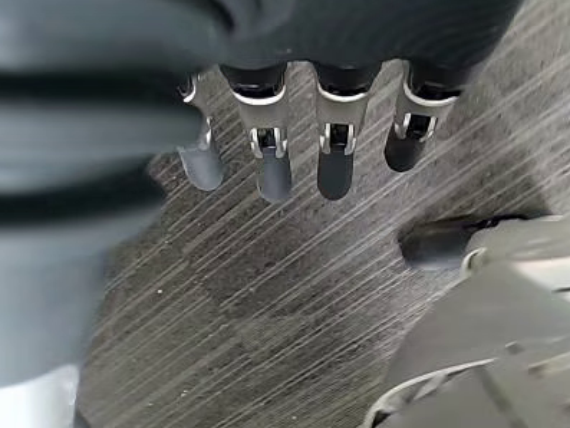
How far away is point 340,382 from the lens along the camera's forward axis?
2.109ft

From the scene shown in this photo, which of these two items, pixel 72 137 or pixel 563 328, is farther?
pixel 563 328

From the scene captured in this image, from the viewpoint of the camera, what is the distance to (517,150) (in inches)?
22.62

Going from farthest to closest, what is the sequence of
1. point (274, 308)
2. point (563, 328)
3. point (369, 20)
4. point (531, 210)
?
point (274, 308)
point (531, 210)
point (563, 328)
point (369, 20)

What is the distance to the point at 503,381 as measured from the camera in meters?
0.17

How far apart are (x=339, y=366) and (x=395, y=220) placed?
0.23m

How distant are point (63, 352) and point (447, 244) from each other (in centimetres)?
55.8

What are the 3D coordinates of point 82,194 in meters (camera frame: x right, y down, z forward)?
(-0.025, -0.002, 0.058)

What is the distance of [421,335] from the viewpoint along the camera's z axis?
9.45 inches

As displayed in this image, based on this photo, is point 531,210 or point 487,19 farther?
point 531,210

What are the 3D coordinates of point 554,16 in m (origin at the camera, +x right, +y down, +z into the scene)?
(0.324, -0.235, 0.559)

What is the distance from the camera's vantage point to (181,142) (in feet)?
0.22

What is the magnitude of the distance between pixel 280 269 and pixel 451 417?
0.50 m

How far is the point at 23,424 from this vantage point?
6.7cm

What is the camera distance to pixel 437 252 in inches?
22.74

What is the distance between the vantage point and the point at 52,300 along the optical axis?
0.06m

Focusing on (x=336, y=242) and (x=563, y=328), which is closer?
(x=563, y=328)

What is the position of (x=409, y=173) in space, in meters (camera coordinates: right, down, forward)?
(0.168, -0.053, 0.611)

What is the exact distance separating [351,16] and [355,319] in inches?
23.34

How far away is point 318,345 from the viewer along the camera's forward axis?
65.1cm

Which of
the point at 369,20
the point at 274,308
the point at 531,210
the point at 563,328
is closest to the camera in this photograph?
the point at 369,20

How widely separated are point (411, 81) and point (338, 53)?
4.9 cm

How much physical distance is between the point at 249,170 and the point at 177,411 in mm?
409
